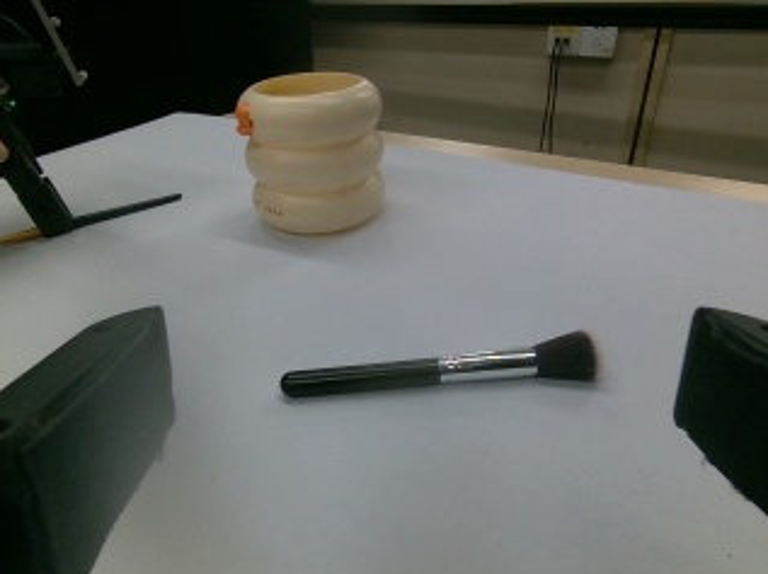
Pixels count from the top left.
gripper aperture needed for the cream holder at (308, 115), in mm? Leave out the unit.
98
Work out how far the makeup brush is from the camera's viewpoint. Use mm. Leave out the unit.
244
Please determine how far apart the cream holder at (308, 115) and the makeup brush at (563, 357) are. Use mm. Leave out the unit.
213
